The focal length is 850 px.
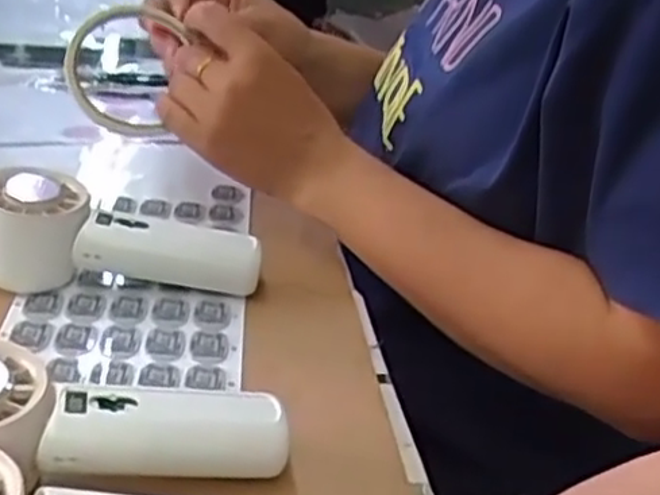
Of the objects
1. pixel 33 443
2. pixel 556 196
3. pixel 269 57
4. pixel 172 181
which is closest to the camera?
pixel 33 443

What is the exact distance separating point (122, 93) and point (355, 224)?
0.32 meters

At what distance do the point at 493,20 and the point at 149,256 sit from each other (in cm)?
24.4

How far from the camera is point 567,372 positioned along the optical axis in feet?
1.43

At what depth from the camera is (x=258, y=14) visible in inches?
24.14

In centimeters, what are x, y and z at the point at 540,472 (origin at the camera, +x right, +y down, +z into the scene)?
(13.0, 13.9, 53.1)

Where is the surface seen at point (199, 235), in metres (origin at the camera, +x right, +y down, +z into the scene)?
(-0.076, -0.007, 0.491)

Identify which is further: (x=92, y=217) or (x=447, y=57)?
(x=447, y=57)

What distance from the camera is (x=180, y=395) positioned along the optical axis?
14.67 inches

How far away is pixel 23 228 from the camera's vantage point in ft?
1.46

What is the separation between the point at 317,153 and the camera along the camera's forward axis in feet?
1.67

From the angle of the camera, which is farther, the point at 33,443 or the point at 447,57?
the point at 447,57

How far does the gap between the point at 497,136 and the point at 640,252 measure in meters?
0.11

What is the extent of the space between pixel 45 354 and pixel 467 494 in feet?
0.89

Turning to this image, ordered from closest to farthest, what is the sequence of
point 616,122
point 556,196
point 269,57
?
point 616,122, point 556,196, point 269,57

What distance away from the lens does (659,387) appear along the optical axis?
0.42m

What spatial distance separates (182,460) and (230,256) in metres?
0.15

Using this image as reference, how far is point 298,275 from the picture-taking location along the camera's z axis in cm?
52.6

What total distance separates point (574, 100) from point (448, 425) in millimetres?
223

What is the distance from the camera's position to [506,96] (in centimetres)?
46.8

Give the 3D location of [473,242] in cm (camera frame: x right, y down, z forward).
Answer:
(8.0, -0.3, 47.3)

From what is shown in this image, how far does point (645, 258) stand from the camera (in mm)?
404

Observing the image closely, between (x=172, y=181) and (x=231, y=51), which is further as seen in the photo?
(x=172, y=181)
